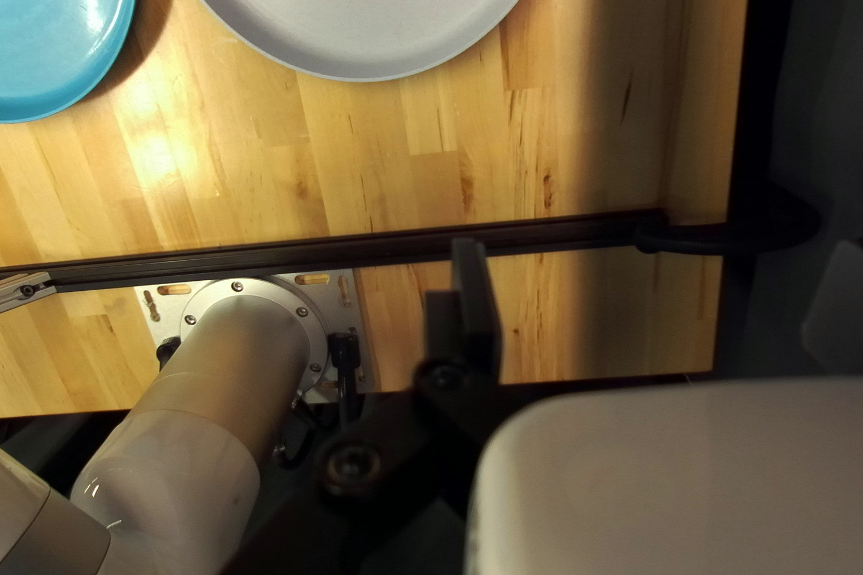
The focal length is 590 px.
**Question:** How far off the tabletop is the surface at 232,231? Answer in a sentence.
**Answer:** It's 0 mm up.

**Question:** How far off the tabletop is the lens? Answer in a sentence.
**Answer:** The camera is at 420 mm.

